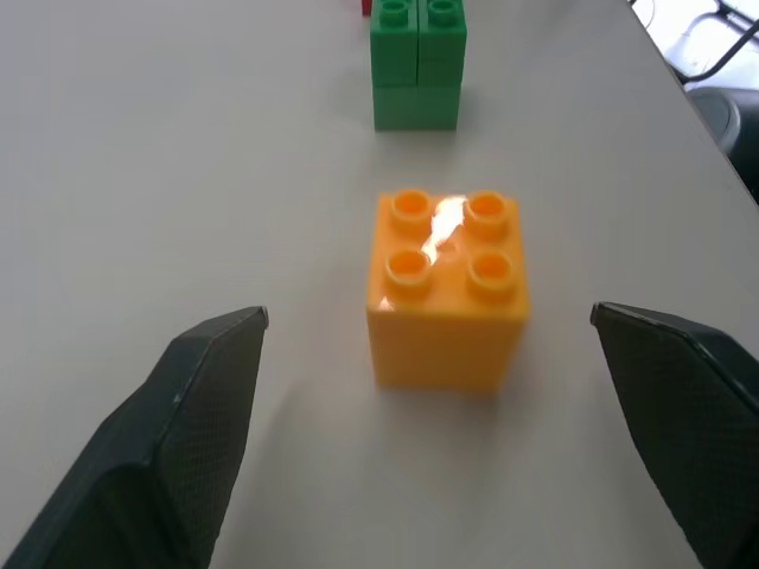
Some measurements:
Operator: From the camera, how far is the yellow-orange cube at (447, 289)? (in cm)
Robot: The depth is 9.2 cm.
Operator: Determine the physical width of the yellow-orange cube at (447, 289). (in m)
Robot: Close to 0.031 m.
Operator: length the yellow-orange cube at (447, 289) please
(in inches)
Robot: Best guess, 1.8 in.
